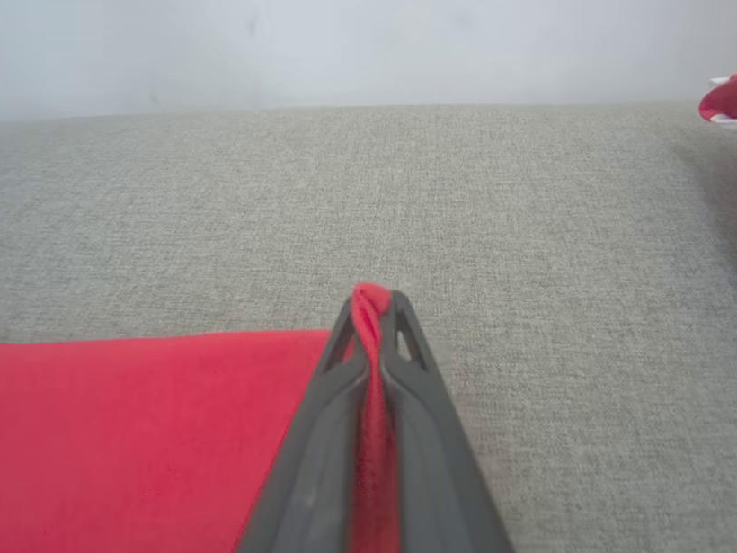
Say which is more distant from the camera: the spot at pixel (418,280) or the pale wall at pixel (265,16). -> the pale wall at pixel (265,16)
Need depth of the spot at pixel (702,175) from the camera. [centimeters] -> about 20 centimeters
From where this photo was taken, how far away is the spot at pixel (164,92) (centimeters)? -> about 44 centimeters
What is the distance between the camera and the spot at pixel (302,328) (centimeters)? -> about 15 centimeters
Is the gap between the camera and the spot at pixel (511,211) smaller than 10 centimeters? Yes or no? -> no
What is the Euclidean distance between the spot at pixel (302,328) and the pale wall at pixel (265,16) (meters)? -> about 0.33 meters
